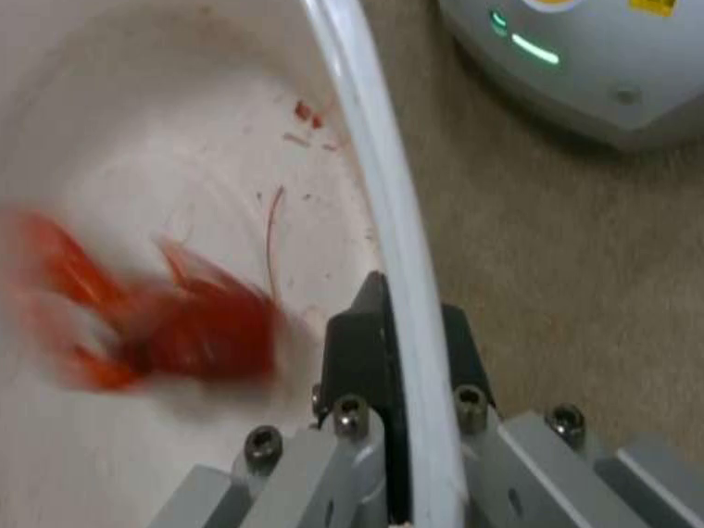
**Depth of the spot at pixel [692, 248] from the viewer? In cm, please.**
Roughly 62.5 centimetres.

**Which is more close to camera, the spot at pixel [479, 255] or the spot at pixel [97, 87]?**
The spot at pixel [97, 87].

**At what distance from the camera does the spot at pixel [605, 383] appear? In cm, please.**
Roughly 66.3 centimetres.

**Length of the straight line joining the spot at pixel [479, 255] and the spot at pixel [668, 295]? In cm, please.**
Roughly 26.0 centimetres.

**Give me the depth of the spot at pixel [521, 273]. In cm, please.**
Roughly 69.7 centimetres.

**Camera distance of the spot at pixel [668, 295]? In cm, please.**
Roughly 63.5 centimetres.

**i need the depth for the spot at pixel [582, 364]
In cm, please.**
Roughly 67.3 centimetres.

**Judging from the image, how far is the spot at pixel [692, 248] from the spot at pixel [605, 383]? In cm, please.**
Roughly 18.2 centimetres.

